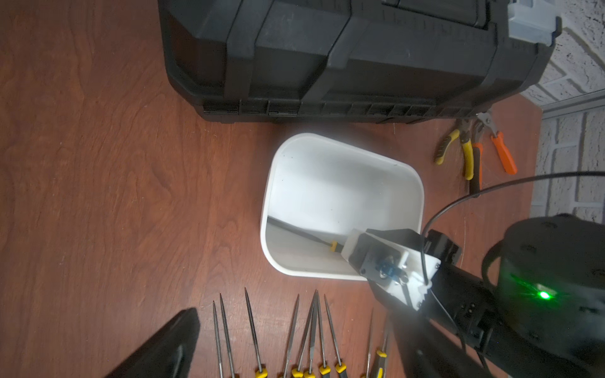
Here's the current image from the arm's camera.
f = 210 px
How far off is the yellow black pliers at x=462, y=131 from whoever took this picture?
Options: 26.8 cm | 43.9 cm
43.9 cm
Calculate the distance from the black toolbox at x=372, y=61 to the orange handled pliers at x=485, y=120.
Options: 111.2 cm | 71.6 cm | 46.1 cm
46.1 cm
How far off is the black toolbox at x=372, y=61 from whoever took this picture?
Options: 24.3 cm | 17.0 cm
17.0 cm
